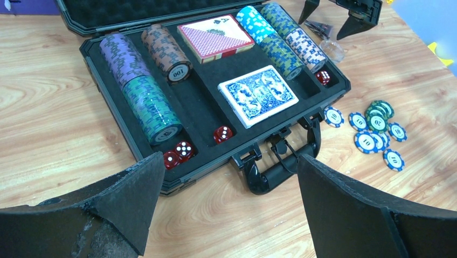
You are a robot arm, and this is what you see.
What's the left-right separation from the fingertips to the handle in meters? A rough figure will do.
0.04 m to the right
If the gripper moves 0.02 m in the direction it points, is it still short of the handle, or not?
Yes
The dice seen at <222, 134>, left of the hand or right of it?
Left
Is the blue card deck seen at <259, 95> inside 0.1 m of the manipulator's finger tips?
No
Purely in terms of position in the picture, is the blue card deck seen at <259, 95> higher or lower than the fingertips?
Higher
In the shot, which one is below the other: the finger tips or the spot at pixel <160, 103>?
The finger tips
